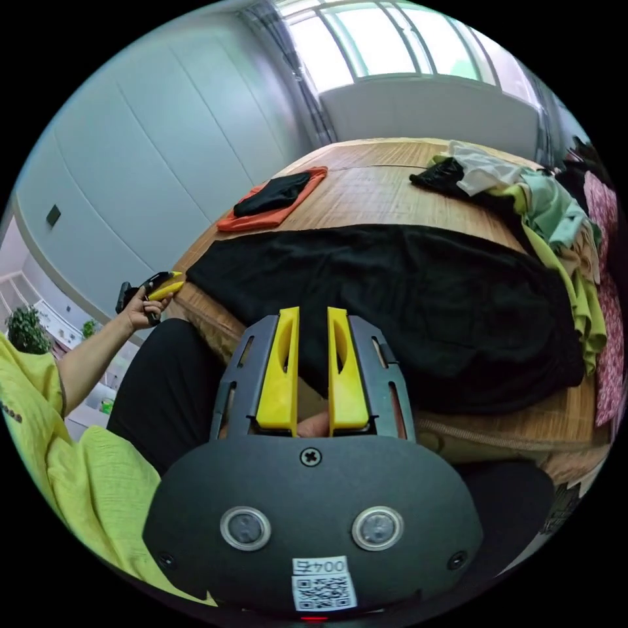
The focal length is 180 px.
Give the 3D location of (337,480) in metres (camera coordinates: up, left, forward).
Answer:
(-0.045, -0.006, 0.038)

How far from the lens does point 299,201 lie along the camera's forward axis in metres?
0.529

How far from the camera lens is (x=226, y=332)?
0.326 metres

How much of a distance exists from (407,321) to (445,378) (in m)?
0.085

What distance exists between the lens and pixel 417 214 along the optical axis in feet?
1.088

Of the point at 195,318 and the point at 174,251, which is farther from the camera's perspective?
the point at 174,251

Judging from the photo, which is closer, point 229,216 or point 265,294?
point 265,294

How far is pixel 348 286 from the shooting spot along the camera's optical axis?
0.889ft

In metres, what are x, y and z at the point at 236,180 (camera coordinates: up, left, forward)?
(1.194, 0.677, 1.240)

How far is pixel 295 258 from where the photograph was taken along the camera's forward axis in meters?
0.348

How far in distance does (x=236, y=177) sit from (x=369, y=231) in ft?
5.276

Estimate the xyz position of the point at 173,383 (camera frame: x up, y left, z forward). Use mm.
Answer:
(-133, 287, 291)

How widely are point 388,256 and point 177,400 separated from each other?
0.473 meters

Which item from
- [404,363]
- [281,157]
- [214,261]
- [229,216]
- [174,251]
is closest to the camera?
[404,363]

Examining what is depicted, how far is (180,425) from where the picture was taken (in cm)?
25.4

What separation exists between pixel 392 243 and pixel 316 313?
0.176 m

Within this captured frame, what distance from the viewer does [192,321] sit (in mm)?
412

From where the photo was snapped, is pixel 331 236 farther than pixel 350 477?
Yes

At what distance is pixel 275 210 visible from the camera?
54.2cm

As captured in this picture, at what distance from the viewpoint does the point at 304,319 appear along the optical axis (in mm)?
268

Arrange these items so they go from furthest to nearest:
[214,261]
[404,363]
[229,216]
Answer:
[229,216] > [214,261] > [404,363]

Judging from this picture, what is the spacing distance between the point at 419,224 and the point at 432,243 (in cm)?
10.8

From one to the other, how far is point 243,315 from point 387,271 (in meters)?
0.255
